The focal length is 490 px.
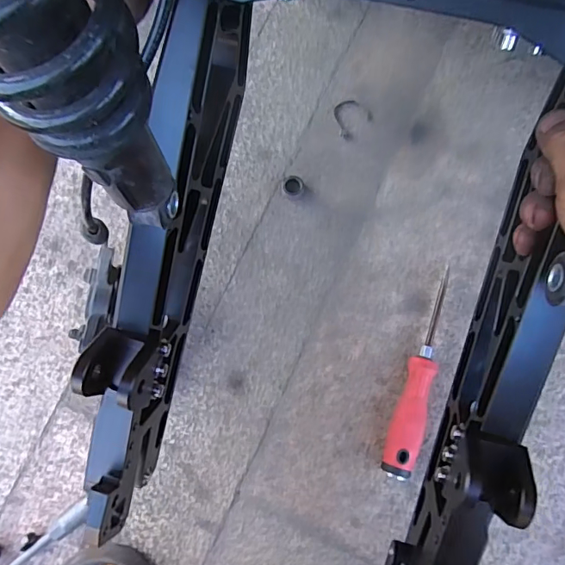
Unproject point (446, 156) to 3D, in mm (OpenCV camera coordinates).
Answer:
(178, -137, 534)

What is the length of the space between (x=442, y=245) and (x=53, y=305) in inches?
16.21

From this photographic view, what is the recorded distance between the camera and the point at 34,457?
48.7cm

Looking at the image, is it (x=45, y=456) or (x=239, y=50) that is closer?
(x=239, y=50)

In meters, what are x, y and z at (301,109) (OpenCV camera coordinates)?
(0.021, -0.192, 0.549)

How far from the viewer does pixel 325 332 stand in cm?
50.5

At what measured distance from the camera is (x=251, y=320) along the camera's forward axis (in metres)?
0.509

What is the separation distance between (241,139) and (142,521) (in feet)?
1.324

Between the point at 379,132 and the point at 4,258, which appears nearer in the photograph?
the point at 4,258

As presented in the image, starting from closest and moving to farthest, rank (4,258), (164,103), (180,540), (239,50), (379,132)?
(4,258) → (164,103) → (239,50) → (180,540) → (379,132)

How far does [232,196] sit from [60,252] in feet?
0.632

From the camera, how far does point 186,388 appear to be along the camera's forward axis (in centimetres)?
49.8

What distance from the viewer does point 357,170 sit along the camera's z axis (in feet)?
1.757

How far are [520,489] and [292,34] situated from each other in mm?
510

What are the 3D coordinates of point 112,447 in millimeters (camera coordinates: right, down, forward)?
(-117, 114, 340)

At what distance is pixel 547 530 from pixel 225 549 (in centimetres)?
30.6

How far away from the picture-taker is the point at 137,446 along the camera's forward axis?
34.6 cm

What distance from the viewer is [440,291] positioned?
499 millimetres

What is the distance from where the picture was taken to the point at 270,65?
0.557 metres

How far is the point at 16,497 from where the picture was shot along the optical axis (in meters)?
0.482

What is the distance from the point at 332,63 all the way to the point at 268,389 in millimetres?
369

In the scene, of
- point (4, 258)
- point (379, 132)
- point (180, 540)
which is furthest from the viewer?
point (379, 132)

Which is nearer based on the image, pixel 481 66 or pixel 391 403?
pixel 391 403
